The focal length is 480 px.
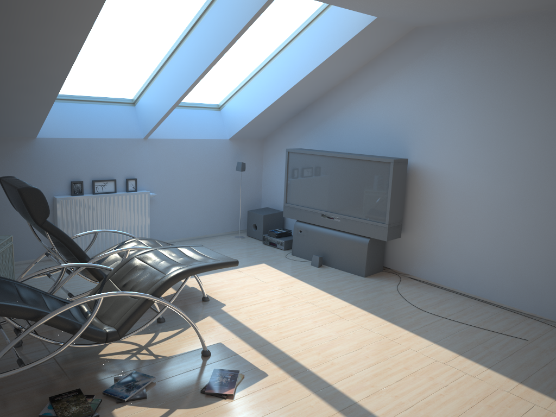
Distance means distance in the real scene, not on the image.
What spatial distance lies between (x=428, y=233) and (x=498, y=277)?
92 centimetres

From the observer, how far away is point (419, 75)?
18.2 feet

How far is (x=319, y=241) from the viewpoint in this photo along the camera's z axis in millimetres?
6271

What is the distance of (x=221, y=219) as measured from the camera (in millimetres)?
7533

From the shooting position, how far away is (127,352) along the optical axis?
376 centimetres

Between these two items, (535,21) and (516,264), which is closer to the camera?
(535,21)

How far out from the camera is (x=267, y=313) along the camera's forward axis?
15.2 ft

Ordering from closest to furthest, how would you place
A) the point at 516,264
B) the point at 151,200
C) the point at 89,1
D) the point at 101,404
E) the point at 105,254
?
the point at 101,404 → the point at 89,1 → the point at 105,254 → the point at 516,264 → the point at 151,200

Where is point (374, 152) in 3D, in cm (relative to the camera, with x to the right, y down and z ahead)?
(123, -71, 612)

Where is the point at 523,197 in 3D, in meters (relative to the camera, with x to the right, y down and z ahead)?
(2.43, -0.11, 4.77)

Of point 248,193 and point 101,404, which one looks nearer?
point 101,404

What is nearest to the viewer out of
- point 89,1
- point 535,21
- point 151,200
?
point 89,1

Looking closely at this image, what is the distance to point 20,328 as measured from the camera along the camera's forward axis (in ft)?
9.50

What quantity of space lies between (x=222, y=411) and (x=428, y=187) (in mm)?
3618

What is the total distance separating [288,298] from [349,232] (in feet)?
4.48

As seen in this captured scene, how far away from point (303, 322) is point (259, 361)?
0.86 m

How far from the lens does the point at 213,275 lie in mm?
5650

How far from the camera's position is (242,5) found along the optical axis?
4586 mm

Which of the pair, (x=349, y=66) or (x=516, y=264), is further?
(x=349, y=66)

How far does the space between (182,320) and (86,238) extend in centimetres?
240

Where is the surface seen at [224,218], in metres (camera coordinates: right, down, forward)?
(-0.84, 0.15, 7.57)

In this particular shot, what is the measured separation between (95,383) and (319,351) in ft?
5.57

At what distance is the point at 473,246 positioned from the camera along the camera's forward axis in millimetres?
5214
